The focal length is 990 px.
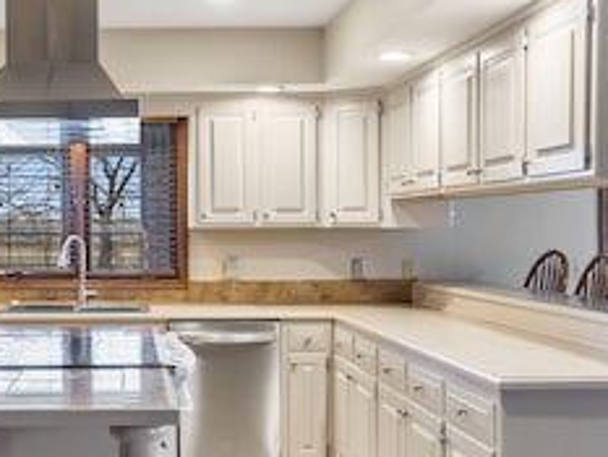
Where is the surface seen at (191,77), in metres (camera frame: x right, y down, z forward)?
(-0.66, -0.89, 5.78)

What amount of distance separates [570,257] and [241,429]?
2216mm

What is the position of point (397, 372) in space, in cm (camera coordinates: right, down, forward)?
(37, 59, 419)

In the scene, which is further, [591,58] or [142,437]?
[591,58]

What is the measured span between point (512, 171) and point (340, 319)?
151cm

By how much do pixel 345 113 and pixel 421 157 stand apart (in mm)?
815

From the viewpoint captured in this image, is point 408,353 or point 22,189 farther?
point 22,189

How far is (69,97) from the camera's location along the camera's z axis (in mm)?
3384

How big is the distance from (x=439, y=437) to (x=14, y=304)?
2941mm

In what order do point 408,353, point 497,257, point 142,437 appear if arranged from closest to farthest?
point 142,437, point 408,353, point 497,257

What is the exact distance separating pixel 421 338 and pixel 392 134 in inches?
71.1

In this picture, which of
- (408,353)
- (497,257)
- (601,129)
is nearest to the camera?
(601,129)

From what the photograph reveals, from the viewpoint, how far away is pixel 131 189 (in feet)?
19.5

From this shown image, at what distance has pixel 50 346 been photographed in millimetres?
3620

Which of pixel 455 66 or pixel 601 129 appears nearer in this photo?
pixel 601 129

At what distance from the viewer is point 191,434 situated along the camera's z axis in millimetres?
5285

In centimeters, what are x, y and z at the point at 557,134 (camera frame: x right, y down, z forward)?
(86, -33, 365)

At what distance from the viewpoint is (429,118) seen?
5073 millimetres

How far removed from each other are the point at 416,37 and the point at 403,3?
34 cm

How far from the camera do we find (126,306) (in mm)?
5426

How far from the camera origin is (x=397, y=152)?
5599 mm

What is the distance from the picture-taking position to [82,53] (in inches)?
141

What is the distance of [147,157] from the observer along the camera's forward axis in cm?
596
